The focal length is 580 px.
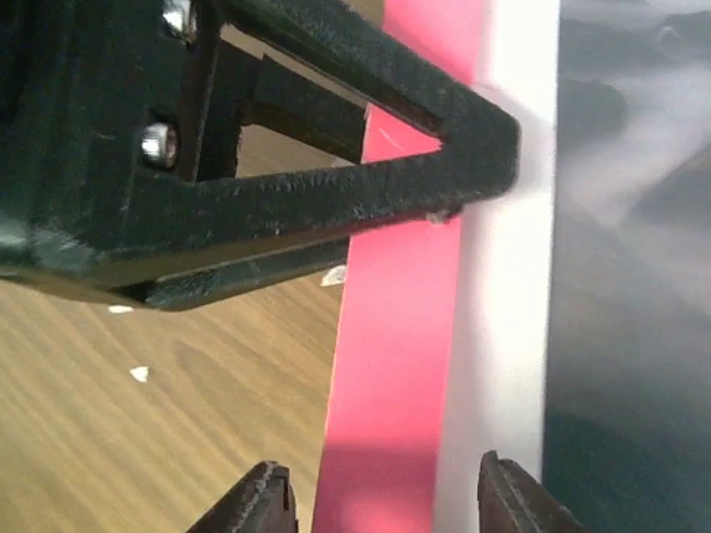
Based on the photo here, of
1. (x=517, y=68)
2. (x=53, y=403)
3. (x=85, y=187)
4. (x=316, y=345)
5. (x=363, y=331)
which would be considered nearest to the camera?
(x=85, y=187)

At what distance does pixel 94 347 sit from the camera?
0.872ft

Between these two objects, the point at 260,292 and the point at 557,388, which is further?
the point at 260,292

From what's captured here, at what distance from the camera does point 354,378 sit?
0.109 meters

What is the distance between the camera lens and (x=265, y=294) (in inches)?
9.56

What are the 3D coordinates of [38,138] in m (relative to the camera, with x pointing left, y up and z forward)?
(0.045, 0.018, 0.084)

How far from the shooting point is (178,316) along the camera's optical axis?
25.5cm

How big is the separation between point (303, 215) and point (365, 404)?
37mm

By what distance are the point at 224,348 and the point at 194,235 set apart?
0.517 feet

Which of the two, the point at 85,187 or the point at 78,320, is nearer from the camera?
the point at 85,187

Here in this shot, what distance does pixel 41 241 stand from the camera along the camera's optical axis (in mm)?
83

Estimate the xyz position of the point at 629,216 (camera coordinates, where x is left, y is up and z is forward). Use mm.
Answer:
(-97, 18, 200)

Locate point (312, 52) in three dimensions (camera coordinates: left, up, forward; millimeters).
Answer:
(8, 38, 104)

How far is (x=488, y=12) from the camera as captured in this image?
13.2 cm

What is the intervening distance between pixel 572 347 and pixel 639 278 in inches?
1.31

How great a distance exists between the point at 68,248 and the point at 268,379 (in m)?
0.153

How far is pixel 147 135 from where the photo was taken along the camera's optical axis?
0.294 ft

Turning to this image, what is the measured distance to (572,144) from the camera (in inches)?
8.50

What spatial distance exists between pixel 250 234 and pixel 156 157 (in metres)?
0.018

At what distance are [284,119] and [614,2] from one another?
16.7cm

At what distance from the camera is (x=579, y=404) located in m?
0.184

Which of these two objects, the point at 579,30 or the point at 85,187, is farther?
the point at 579,30

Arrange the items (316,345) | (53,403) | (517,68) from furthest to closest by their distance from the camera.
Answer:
(53,403), (316,345), (517,68)
